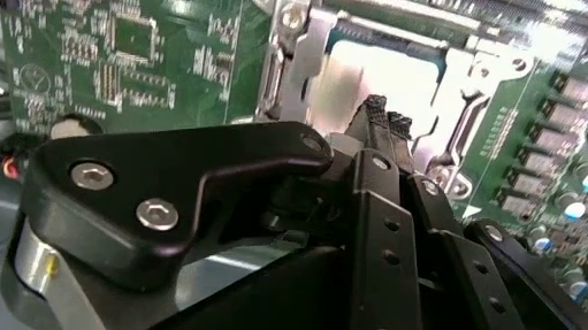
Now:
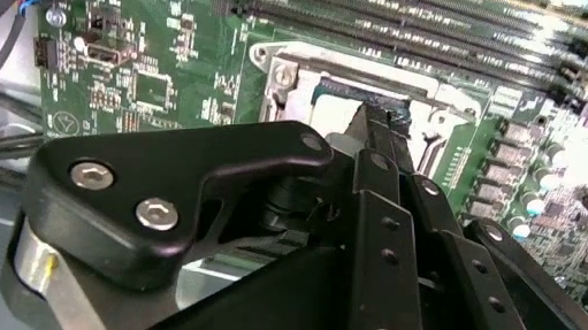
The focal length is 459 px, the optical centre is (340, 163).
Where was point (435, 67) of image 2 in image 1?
[479, 5]
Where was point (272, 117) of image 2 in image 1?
[277, 72]
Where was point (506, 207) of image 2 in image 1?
[556, 182]
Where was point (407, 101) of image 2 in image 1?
[444, 50]
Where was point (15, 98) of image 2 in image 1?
out of view
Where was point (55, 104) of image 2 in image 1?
[21, 55]
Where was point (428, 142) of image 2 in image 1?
[467, 100]
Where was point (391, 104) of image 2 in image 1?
[423, 53]
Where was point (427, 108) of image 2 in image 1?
[468, 58]
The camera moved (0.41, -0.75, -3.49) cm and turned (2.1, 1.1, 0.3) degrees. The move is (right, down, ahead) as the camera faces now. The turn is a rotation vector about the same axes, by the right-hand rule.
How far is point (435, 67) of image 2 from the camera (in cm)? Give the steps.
Same point in image 1: (479, 5)
Lens distortion: small
With the camera's turn undone = (479, 5) rotated by (-2.1, -1.1, -0.3) degrees = (467, 24)
Parallax in y = 24 - 67 = -43 px
Pixels from centre = 24 - 163 = -139 px
Depth = (focal length * move down - pixels from centre * move ahead) / parallax = (459 * (-0.75) - (-139) * (-3.49)) / (-43) = (-344.25 - 485.11) / (-43) = -829.36 / (-43) = 19.3 cm
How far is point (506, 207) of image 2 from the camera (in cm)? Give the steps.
Same point in image 1: (556, 182)
Lens distortion: small
With the camera's turn undone = (556, 182) rotated by (-2.1, -1.1, -0.3) degrees = (546, 198)
Parallax in x = 546 - 506 = 40 px
Pixels from centre = 546 - 340 = 206 px
Depth = (focal length * move right - pixels from centre * move ahead) / parallax = (459 * 0.41 - 206 * (-3.49)) / 40 = (188.19 - (-718.94)) / 40 = 907.13 / 40 = 22.7 cm
